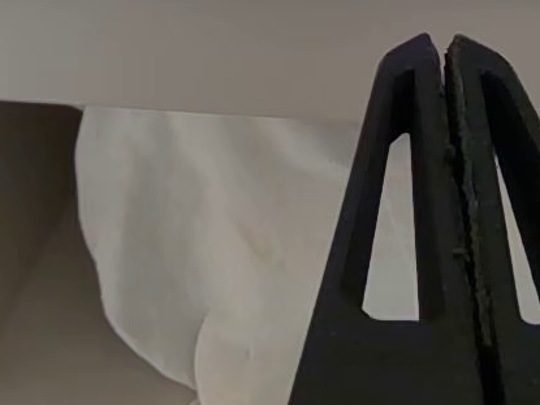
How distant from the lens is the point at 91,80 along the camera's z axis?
15.85 inches

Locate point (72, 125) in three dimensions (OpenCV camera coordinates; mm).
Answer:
(-205, -83, 902)

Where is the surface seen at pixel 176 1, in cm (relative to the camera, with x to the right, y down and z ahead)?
(-3.9, -8.4, 34.8)

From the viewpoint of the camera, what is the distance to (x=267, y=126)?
0.552 m

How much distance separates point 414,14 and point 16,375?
23.43 inches

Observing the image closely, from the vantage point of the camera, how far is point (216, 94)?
0.391 meters

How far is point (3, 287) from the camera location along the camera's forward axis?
0.829 metres

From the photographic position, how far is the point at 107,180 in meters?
0.620

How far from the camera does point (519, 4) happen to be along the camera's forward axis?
0.309 meters

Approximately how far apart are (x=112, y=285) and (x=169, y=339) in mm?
79

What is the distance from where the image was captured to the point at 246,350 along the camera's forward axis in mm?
706

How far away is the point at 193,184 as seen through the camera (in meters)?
0.606

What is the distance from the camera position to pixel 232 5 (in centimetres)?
34.2

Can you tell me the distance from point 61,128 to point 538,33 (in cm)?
65.3

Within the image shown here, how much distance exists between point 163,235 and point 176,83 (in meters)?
0.268

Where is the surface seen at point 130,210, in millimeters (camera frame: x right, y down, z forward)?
(-100, 4, 629)
